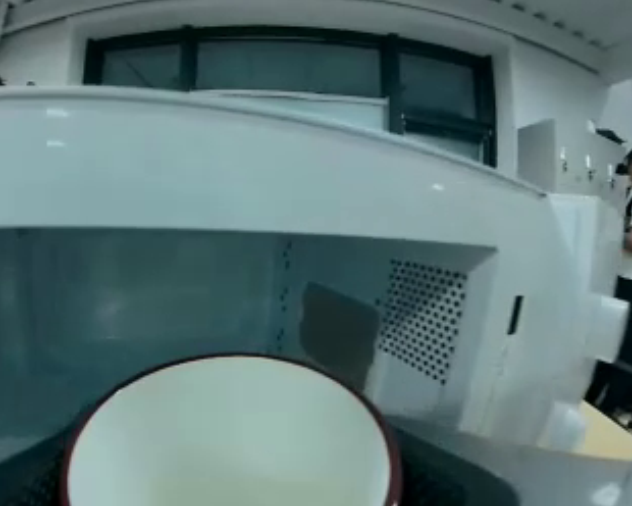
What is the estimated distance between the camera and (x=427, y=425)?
6.98 inches

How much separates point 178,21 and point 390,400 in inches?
113.18

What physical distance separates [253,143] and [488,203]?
0.106 m

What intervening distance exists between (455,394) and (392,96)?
2.827m

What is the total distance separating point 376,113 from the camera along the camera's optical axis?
253.8 cm

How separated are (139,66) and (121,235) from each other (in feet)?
8.774

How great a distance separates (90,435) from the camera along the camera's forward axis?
5.8 cm

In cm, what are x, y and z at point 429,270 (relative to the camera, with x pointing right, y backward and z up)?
(6.8, -19.1, -1.0)

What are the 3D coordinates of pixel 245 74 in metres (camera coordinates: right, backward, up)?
(-0.491, -2.307, 1.463)

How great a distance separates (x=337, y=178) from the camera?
0.092 m

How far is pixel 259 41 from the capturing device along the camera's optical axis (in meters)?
2.304

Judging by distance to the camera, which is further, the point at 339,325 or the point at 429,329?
the point at 339,325

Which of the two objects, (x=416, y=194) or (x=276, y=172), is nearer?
(x=276, y=172)

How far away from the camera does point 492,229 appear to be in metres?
0.139

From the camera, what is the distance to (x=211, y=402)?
82mm

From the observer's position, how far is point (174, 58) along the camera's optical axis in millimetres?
2153

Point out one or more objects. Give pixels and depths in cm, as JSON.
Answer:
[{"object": "cup", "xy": [231, 496], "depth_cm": 6.4}]

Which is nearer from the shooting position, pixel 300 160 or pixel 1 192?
pixel 1 192
